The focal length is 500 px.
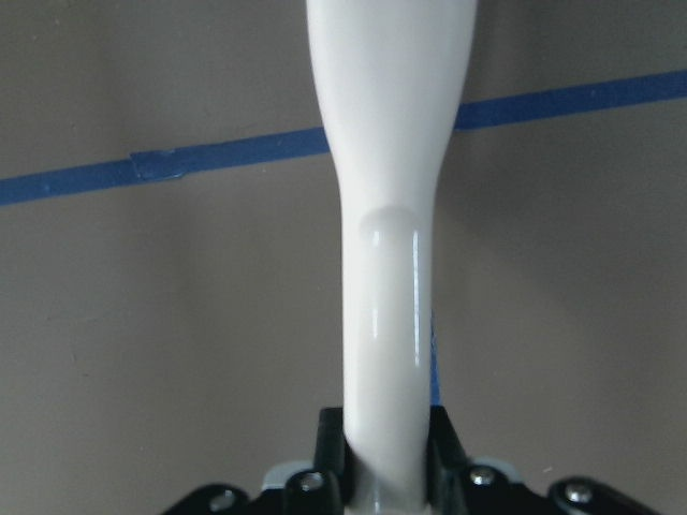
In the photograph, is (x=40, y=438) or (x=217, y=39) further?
(x=40, y=438)

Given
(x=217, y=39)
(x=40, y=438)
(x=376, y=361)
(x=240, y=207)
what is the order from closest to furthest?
(x=376, y=361) < (x=217, y=39) < (x=240, y=207) < (x=40, y=438)

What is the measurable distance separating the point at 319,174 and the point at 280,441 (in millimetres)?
133

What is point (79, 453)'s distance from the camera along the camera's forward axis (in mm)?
238

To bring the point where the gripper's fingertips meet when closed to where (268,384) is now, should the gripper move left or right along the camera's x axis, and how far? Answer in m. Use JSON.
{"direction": "left", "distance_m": 0.048}

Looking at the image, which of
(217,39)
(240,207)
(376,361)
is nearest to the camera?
(376,361)

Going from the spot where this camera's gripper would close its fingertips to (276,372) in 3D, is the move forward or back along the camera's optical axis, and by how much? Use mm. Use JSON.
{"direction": "forward", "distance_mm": 64}

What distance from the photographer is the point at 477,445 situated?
246mm

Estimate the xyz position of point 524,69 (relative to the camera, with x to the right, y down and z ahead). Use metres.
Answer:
(0.062, -0.066, 0.176)

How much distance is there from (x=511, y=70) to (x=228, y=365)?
167 millimetres

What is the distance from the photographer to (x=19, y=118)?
0.18 metres

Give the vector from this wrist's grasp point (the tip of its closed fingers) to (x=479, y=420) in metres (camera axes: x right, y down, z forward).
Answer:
(0.052, 0.020, 0.080)

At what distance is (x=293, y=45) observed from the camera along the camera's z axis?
170mm

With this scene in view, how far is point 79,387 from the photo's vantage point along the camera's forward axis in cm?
22.3

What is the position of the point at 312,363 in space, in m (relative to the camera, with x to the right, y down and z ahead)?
(-0.017, 0.049, 0.223)

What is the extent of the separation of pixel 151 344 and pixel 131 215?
0.195 ft

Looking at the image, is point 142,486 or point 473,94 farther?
point 142,486

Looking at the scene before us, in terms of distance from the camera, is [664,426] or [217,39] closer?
[217,39]

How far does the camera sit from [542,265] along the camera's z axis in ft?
0.68

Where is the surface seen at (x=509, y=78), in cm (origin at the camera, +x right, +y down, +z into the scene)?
(5.7, -6.3, 17.7)

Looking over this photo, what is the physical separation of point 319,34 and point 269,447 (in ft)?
0.65

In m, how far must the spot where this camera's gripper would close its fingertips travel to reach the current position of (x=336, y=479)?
0.04

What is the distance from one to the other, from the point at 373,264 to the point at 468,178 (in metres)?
0.10

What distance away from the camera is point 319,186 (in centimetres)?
19.1

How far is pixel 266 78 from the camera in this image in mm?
174

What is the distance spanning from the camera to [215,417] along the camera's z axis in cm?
23.3

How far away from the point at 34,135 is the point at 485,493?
18.6 centimetres
